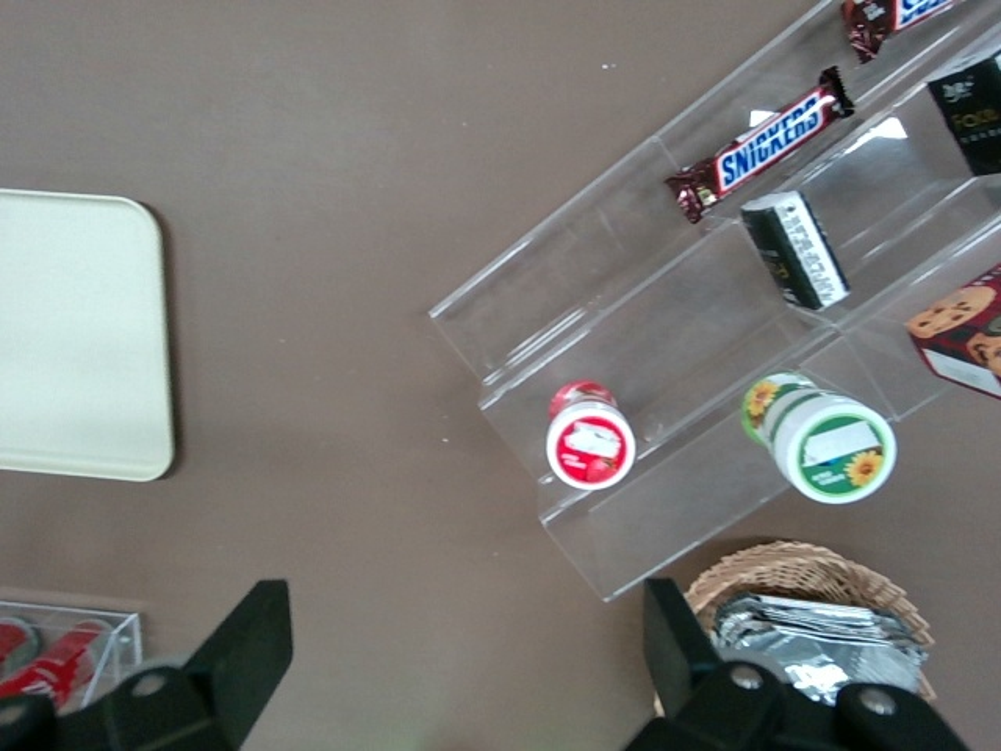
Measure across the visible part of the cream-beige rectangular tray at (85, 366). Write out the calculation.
Actual span ~ 26.6 cm
Opposite edges: (86, 196), (86, 474)
Span in pixels = 474 - 196 = 278 px
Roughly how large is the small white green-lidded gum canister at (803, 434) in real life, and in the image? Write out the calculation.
Actual span ~ 9.1 cm
Opposite edges: (743, 404), (887, 476)
Span in pixels = sqrt((887 - 743)**2 + (476 - 404)**2) = 161 px
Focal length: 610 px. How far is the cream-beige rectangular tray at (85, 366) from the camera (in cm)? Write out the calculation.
Distance = focal length * actual span / span in pixels = 610 * 26.6 / 278 = 58.4 cm
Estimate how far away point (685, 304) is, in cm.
51.7
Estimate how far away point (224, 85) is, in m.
0.51
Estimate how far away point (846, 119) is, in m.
0.47
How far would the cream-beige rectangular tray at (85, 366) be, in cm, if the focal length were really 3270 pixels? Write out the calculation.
Distance = focal length * actual span / span in pixels = 3270 * 26.6 / 278 = 312.9 cm
